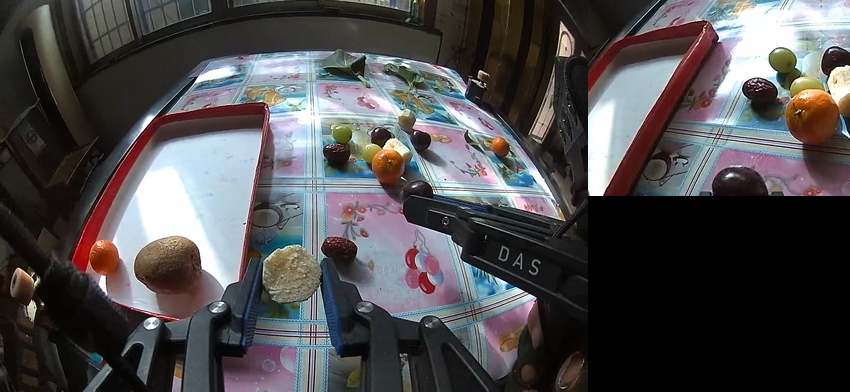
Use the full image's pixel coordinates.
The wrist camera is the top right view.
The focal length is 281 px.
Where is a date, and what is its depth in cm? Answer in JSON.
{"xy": [759, 91], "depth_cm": 22.5}
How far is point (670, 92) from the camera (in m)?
0.260
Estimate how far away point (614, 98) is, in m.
0.353
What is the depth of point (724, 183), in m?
0.119
